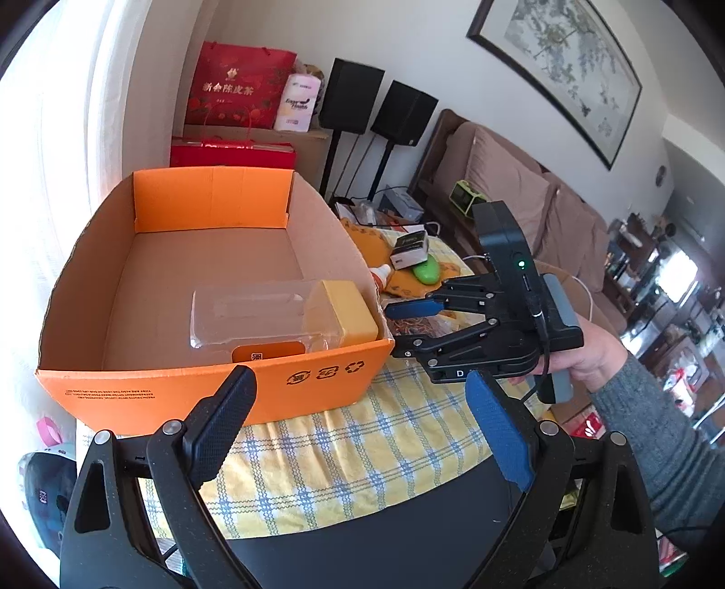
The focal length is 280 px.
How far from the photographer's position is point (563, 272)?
2.028 ft

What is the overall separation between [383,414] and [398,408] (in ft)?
0.060

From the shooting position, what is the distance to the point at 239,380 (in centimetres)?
9.4

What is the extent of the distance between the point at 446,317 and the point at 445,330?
0.089 ft

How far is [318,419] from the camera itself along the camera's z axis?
8.48 inches

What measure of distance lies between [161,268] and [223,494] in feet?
0.846

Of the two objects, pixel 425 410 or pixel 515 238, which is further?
pixel 425 410

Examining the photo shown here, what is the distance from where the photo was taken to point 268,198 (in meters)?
0.368

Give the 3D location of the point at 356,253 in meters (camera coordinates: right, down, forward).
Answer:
(-0.003, -0.035, 0.252)

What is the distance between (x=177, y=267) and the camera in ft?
0.933

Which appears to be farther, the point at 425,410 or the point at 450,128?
the point at 450,128

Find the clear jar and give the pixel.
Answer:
(272,313)

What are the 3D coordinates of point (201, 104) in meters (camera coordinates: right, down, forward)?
(-0.356, -0.423, 0.448)

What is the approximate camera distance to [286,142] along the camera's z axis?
1.994 ft

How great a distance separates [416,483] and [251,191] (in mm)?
394

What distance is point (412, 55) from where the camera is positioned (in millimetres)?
784

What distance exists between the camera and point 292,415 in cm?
20.2

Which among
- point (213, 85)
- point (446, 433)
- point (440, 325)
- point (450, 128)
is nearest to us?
point (446, 433)
